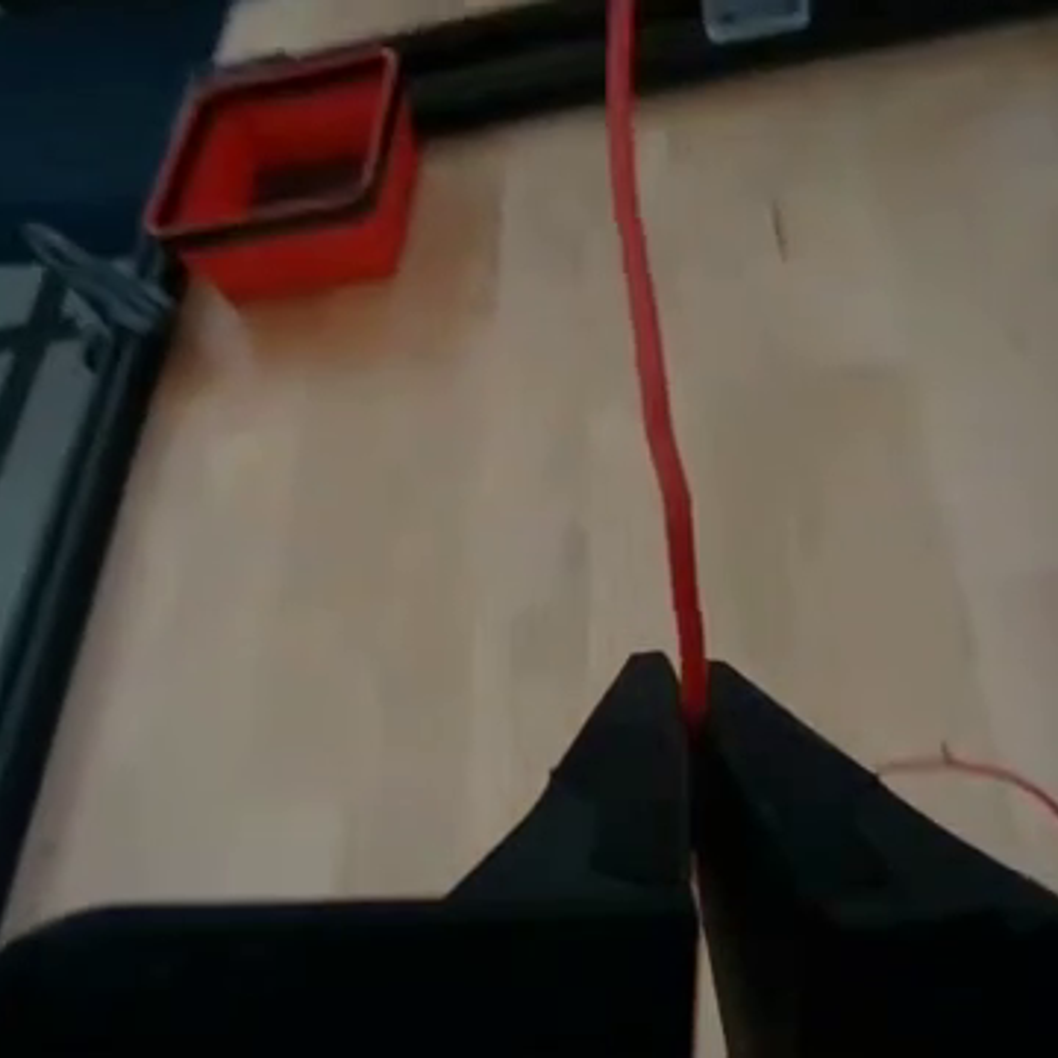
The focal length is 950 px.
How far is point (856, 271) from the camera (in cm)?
39.9
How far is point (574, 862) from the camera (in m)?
0.061
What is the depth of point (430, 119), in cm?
50.3
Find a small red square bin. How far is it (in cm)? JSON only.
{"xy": [289, 174], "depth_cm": 50.1}
